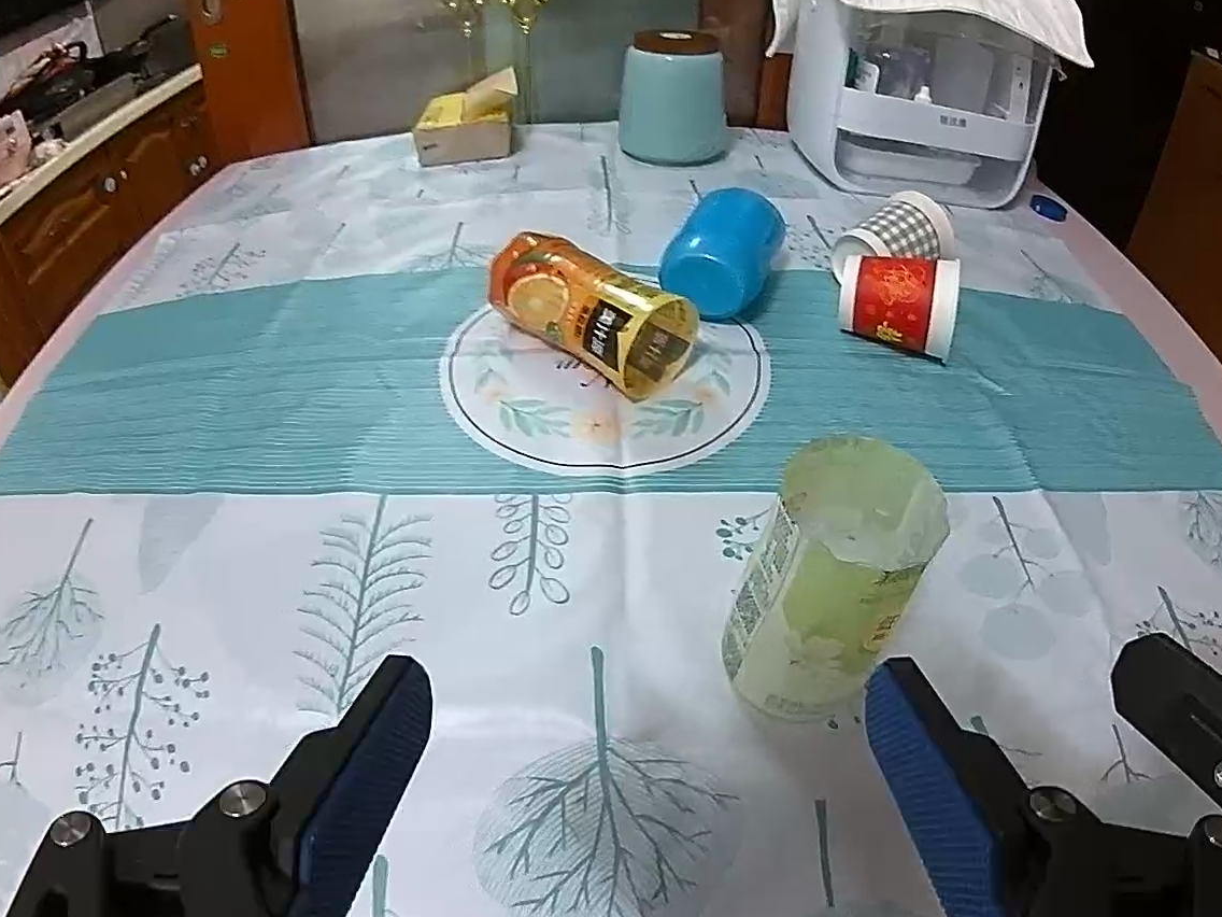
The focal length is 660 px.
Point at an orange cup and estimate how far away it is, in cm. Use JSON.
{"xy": [592, 312], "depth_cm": 34.9}
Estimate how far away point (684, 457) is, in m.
0.347
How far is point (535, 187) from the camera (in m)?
0.575
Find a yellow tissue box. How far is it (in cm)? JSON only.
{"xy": [464, 128], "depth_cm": 59.5}
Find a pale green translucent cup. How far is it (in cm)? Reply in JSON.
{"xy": [827, 580], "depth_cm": 18.8}
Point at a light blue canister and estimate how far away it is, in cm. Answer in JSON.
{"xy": [676, 97], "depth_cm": 56.3}
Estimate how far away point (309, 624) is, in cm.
27.2
